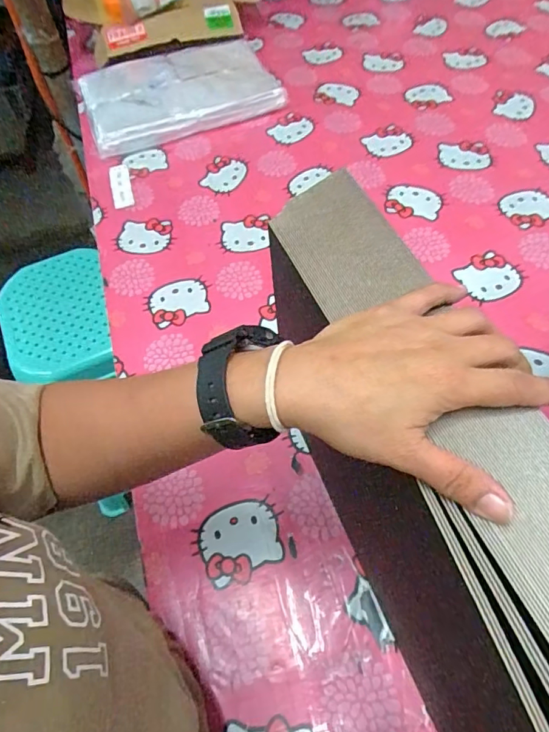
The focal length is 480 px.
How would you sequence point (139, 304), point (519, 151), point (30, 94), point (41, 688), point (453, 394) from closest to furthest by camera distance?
1. point (41, 688)
2. point (453, 394)
3. point (139, 304)
4. point (519, 151)
5. point (30, 94)

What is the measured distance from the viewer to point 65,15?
3.331 ft

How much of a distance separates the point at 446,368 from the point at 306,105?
76.7 centimetres

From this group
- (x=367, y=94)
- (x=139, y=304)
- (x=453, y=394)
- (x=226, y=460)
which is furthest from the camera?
(x=367, y=94)

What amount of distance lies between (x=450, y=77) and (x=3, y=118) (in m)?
1.80

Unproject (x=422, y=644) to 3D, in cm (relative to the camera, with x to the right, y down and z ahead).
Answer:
(12.6, 23.7, 40.8)

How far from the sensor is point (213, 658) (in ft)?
1.37

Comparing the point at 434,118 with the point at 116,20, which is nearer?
the point at 434,118

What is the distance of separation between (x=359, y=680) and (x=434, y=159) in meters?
0.72

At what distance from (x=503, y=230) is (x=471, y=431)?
526 mm

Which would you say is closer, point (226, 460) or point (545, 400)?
point (545, 400)

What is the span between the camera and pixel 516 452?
23.9cm

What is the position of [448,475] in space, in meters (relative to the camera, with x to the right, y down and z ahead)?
(0.079, 0.050, 0.220)

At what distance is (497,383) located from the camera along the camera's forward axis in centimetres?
24.1

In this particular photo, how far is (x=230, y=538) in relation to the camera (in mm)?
474

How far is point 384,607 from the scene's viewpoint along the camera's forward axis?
0.43m

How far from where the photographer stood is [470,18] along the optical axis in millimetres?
1013

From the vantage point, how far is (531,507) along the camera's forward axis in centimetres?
22.5

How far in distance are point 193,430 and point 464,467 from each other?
13.8 centimetres

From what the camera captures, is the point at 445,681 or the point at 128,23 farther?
the point at 128,23

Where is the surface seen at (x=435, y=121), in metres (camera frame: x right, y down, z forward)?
(0.276, -0.419, 0.822)

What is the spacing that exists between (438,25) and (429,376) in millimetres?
1063

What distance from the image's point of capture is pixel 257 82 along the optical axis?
827 mm
